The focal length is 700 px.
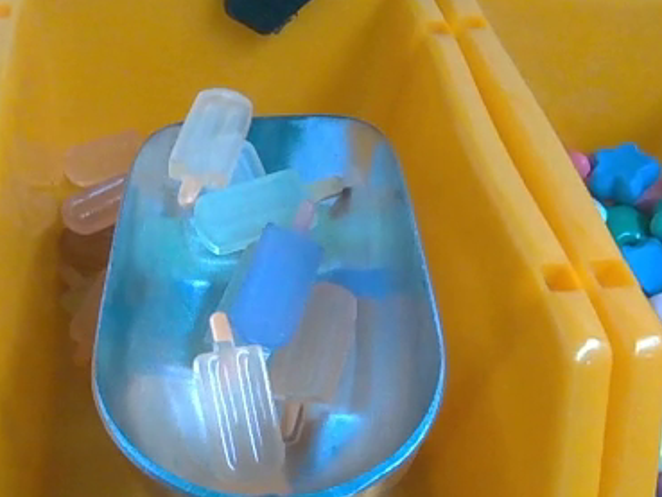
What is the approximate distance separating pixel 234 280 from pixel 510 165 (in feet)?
0.219

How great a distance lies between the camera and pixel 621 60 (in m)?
0.242

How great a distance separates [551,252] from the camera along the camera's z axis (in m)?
0.142

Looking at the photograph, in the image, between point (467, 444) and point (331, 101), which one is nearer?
point (467, 444)

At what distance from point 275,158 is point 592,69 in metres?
0.127

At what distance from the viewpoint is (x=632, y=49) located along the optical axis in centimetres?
24.1

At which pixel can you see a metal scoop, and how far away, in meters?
[167,359], 0.120 meters

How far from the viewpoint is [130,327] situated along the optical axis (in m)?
0.119

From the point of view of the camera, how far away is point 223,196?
0.149m

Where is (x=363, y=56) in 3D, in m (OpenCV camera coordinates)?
(0.009, -0.057, 0.218)

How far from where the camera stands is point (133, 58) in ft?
0.676

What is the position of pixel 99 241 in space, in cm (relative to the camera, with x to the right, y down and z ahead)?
(-7.2, -0.2, 21.3)

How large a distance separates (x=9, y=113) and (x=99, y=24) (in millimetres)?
55

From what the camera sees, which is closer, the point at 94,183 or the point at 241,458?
the point at 241,458

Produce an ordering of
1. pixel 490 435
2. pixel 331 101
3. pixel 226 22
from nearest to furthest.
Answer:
pixel 490 435
pixel 226 22
pixel 331 101

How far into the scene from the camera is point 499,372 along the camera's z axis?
5.82 inches

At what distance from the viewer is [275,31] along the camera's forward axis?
20.3 centimetres

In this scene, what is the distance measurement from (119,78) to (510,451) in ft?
0.494
